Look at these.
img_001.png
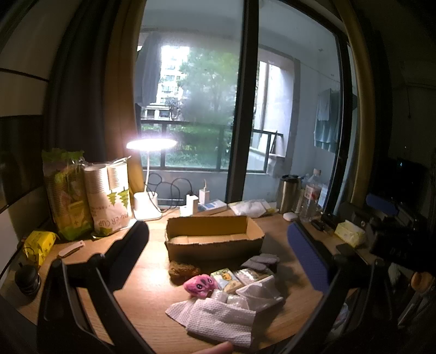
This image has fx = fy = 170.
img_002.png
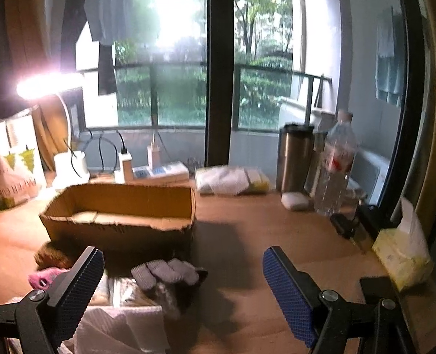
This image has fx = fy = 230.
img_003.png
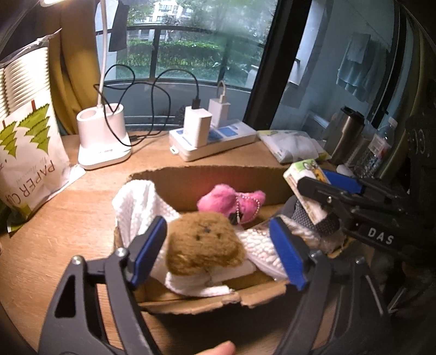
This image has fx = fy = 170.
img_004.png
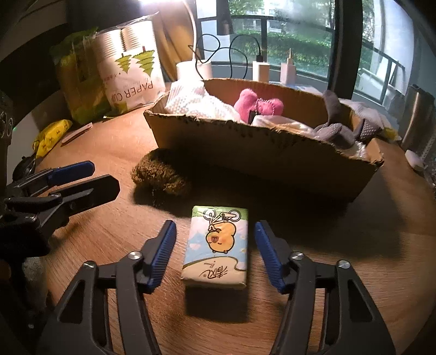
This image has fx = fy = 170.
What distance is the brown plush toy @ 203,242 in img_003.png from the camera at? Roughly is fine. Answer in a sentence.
From the lens, the brown plush toy @ 203,242 in img_003.png is about 12 centimetres away.
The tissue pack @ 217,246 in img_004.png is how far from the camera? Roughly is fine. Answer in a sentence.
The depth at the tissue pack @ 217,246 in img_004.png is 11 centimetres.
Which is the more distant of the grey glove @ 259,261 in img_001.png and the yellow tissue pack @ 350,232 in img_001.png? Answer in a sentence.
Between the grey glove @ 259,261 in img_001.png and the yellow tissue pack @ 350,232 in img_001.png, the greater distance from the camera belongs to the yellow tissue pack.
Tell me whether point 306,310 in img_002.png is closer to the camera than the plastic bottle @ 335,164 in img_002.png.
yes
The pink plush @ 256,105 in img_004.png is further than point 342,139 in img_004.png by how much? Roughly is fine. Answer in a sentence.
The offset in depth of the pink plush @ 256,105 in img_004.png relative to point 342,139 in img_004.png is 8 centimetres.
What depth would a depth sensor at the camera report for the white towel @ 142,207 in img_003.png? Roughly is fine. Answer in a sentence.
The camera sees the white towel @ 142,207 in img_003.png at a depth of 13 centimetres.
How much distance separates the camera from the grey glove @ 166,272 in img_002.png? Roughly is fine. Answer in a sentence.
Seen from the camera, the grey glove @ 166,272 in img_002.png lies at a depth of 26 centimetres.
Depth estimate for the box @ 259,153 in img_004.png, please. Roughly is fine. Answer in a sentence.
The estimated depth of the box @ 259,153 in img_004.png from the camera is 15 centimetres.
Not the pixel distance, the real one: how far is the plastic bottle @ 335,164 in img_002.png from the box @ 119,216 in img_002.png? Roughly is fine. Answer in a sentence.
From the plastic bottle @ 335,164 in img_002.png to the box @ 119,216 in img_002.png it is 45 centimetres.
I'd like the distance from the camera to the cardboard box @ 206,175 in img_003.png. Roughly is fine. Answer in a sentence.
In camera coordinates, the cardboard box @ 206,175 in img_003.png has a depth of 19 centimetres.
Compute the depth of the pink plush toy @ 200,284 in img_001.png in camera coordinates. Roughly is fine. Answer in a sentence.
From where the picture was taken, the pink plush toy @ 200,284 in img_001.png is about 29 centimetres away.
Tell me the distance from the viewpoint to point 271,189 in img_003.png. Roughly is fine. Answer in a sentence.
The depth at point 271,189 in img_003.png is 23 centimetres.
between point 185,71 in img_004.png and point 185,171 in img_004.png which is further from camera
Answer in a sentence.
Of point 185,71 in img_004.png and point 185,171 in img_004.png, the one farther from the camera is point 185,71 in img_004.png.
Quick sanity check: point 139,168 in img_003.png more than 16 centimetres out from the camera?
yes
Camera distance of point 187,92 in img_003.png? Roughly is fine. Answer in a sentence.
Point 187,92 in img_003.png lies at roughly 42 centimetres from the camera.
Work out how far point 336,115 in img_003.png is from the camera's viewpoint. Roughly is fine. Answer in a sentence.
Point 336,115 in img_003.png sits 36 centimetres from the camera.
